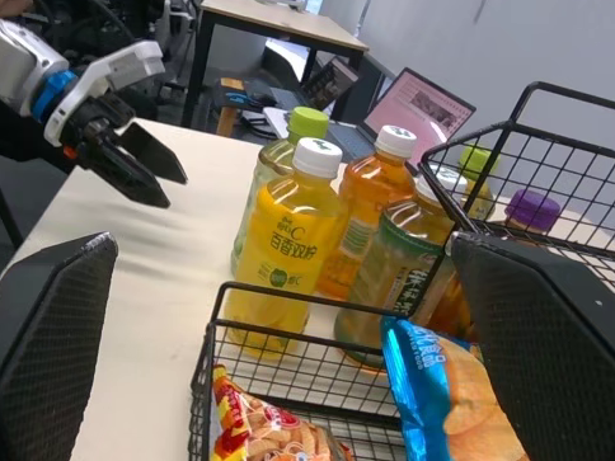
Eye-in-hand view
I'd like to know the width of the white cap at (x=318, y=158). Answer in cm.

3.0

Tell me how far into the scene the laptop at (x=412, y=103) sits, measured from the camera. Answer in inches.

53.4

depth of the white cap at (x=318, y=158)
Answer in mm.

323

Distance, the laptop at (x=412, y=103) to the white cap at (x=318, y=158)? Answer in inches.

44.6

